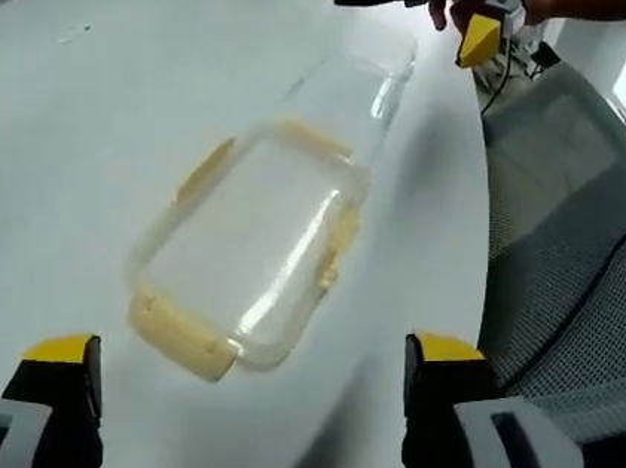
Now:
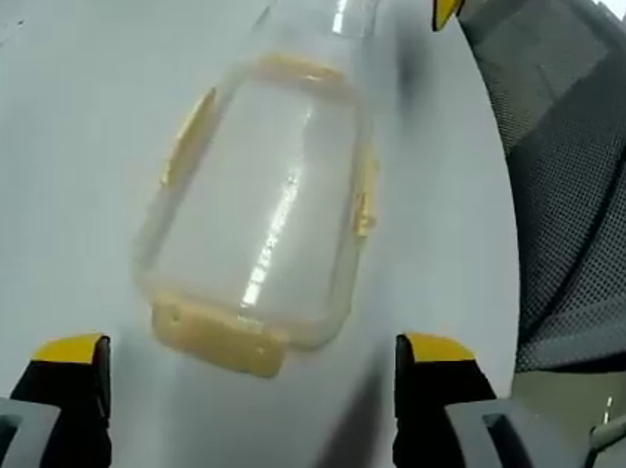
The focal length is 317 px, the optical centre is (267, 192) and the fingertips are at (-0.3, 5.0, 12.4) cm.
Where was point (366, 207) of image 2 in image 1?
[334, 262]
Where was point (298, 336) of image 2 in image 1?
[247, 353]
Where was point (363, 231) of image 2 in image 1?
[327, 281]
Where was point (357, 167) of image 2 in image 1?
[338, 228]
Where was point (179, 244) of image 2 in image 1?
[171, 253]
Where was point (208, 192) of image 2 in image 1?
[208, 220]
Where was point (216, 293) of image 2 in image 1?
[189, 300]
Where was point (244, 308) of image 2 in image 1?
[209, 317]
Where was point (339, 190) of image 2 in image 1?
[318, 247]
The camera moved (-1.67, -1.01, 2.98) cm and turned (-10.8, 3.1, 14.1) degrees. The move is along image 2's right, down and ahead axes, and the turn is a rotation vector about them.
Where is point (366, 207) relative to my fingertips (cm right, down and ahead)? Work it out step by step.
In image 1: (334, 262)
Lens distortion: small
Without the rotation = (334, 262) rotated by (10.8, -3.1, -14.1) degrees = (323, 186)
Disparity in x = 323 − 366 = -43 px
Pixels from centre = 323 − 267 = 56 px
Depth = (focal length × move right − pixels from centre × move ahead) / disparity = (317 × (-1.67) − 56 × 2.98) / (-43) = (-529.39 − 166.88) / (-43) = -696.27 / (-43) = 16.2 cm
Right of the camera = (x − centre x) × depth / focal length = (366 − 267) × 16.2 / 317 = 5.1 cm
Down from the camera = (y − centre y) × depth / focal length = (207 − 192) × 16.2 / 317 = 0.8 cm
Offset = (right, down, depth) − fingertips = (5.1, 0.8, 16.2) − (-0.3, 5.0, 12.4) = (5.4, -4.2, 3.8) cm
Between the fingers? no
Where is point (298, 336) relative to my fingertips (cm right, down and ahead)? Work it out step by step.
In image 1: (247, 353)
Lens distortion: too large to triangulate
Depth by eye ≈ 13.9 cm
Right of the camera ≈ 1.5 cm
Down from the camera ≈ 6.8 cm
Offset = (right, down, depth) − fingertips = (1.5, 6.8, 13.9) − (-0.3, 5.0, 12.4) = (1.8, 1.8, 1.5) cm
Between the fingers? maybe
